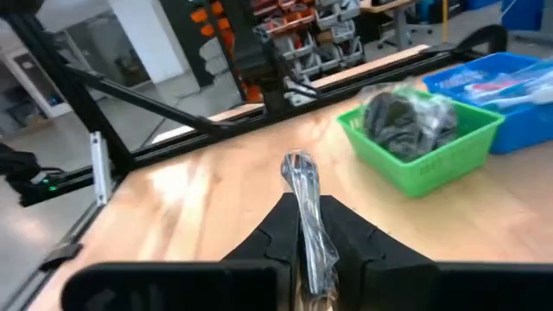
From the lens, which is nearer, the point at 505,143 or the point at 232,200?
the point at 505,143

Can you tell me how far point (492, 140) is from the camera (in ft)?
0.96

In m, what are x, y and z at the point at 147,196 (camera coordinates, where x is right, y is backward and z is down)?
(-0.232, -0.494, 0.071)

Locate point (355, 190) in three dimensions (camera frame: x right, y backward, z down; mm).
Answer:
(93, -334, 40)

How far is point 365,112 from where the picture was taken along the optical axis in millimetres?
335

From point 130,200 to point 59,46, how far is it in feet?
1.02

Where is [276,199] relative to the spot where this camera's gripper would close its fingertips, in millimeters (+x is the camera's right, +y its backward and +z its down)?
(-12, -259, 38)

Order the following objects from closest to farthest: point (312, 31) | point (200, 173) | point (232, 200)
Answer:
point (232, 200) < point (200, 173) < point (312, 31)

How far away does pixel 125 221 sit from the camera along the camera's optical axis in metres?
0.45

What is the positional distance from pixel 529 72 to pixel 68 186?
839 mm

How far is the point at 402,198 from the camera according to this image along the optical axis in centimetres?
29.9

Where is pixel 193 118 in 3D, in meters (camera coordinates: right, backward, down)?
(-0.175, -0.575, -0.079)

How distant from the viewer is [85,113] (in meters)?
0.55

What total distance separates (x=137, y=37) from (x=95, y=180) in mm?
4726

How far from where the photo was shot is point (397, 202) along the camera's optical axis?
296 millimetres

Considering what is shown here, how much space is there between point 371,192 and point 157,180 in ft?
1.32

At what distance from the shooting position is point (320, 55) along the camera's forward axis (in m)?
2.08

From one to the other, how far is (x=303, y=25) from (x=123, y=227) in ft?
6.20

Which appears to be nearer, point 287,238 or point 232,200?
point 287,238

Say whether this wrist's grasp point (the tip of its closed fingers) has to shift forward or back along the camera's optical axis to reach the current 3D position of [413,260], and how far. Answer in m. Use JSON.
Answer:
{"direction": "back", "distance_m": 0.052}

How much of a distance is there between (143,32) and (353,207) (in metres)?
5.06

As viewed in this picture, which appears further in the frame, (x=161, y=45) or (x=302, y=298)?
(x=161, y=45)

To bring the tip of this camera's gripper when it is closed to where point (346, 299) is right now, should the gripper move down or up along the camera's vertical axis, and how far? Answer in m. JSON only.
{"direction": "down", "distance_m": 0.017}

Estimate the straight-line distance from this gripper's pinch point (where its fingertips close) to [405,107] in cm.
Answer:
22.7

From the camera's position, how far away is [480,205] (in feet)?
0.85

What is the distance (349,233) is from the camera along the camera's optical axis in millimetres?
71

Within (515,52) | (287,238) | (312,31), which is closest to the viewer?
(287,238)
